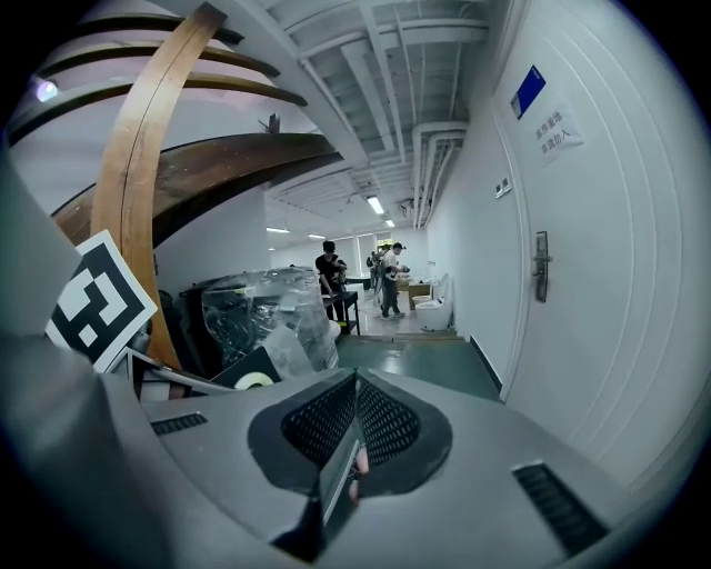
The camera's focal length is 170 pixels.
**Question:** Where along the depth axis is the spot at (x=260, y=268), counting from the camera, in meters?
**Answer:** 2.13 metres

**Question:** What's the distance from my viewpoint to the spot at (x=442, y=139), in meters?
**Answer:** 1.32 metres

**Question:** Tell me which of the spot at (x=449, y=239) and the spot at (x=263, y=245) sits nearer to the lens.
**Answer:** The spot at (x=263, y=245)

